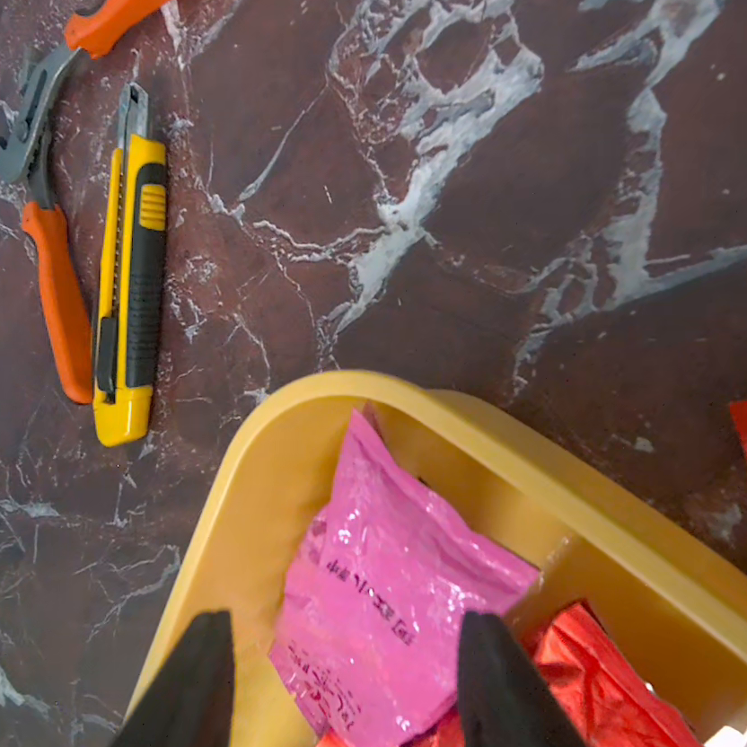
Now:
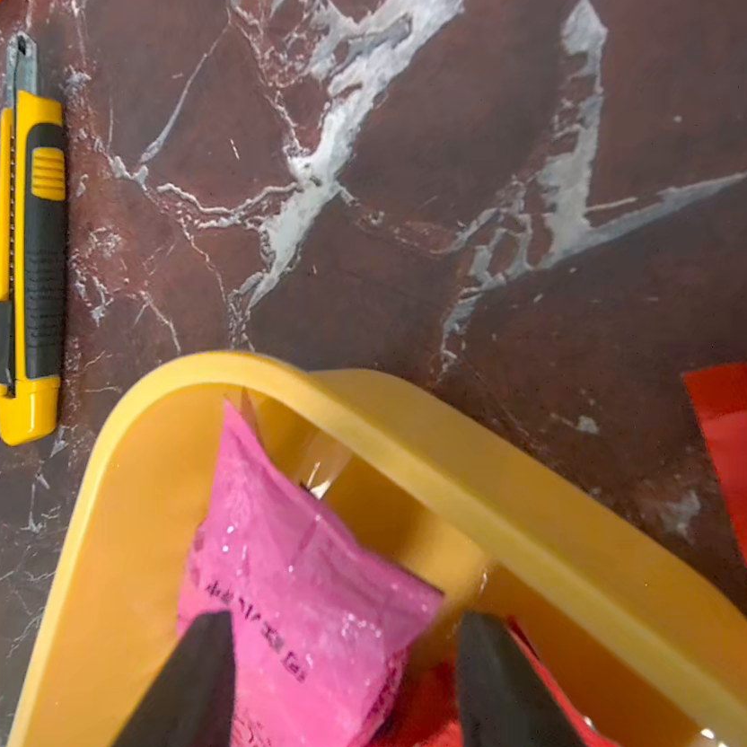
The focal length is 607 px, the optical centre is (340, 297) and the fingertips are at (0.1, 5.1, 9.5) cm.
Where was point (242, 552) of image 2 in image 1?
[362, 535]
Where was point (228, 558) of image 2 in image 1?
[348, 541]
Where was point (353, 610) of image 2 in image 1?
[458, 583]
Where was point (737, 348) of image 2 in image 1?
out of view
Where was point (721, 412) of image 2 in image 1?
out of view
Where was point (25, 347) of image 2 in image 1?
[126, 359]
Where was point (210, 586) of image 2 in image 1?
[330, 565]
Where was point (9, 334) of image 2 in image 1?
[112, 346]
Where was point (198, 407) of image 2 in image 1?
[322, 415]
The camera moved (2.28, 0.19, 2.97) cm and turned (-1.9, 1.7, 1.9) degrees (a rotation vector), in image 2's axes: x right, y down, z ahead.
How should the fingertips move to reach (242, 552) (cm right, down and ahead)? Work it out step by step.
In image 1: (362, 535)
Lens distortion: small
Without the rotation = (362, 535) rotated by (1.9, -1.7, -1.9) degrees = (351, 511)
Parallax in x = 351 − 242 = 109 px
Pixels from centre = 351 − 340 = 11 px
Depth = (focal length × move right − pixels from centre × move ahead) ÷ parallax = (607 × 2.28 − 11 × 2.97) ÷ 109 = (1383.96 − 32.67) ÷ 109 = 1351.29 ÷ 109 = 12.4 cm
Right of the camera ≈ -2.0 cm
Down from the camera ≈ 4.9 cm
From the fingertips = (right, down, depth) − fingertips = (-2.0, 4.9, 12.4) − (0.1, 5.1, 9.5) = (-2.1, -0.2, 2.9) cm
Between the fingers? no
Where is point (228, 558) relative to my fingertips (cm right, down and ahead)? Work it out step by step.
In image 1: (348, 541)
Lens distortion: small
Without the rotation = (348, 541) rotated by (1.9, -1.7, -1.9) degrees = (338, 518)
Parallax in x = 338 − 228 = 110 px
Pixels from centre = 338 − 340 = -2 px
Depth = (focal length × move right − pixels from centre × move ahead) ÷ parallax = (607 × 2.28 − (-2) × 2.97) ÷ 110 = (1383.96 − (-5.94)) ÷ 110 = 1389.9 ÷ 110 = 12.6 cm
Right of the camera ≈ -2.3 cm
Down from the camera ≈ 5.1 cm
From the fingertips = (right, down, depth) − fingertips = (-2.3, 5.1, 12.6) − (0.1, 5.1, 9.5) = (-2.4, 0.0, 3.1) cm
Between the fingers? no
